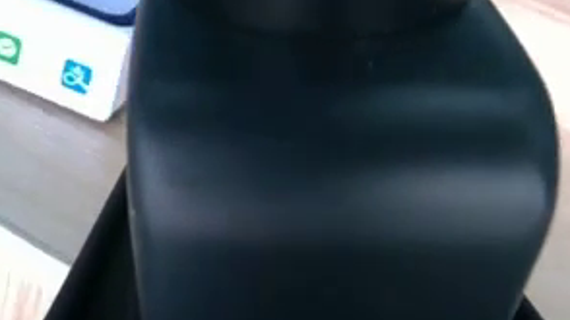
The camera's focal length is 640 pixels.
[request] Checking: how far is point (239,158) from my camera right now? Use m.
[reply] 0.053m.
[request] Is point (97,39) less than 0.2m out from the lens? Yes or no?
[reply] No.
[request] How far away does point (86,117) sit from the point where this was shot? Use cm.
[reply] 37.6cm.
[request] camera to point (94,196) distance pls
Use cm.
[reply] 32.2cm.
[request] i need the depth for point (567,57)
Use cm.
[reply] 61.4cm.
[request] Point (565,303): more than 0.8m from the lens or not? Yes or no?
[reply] No.
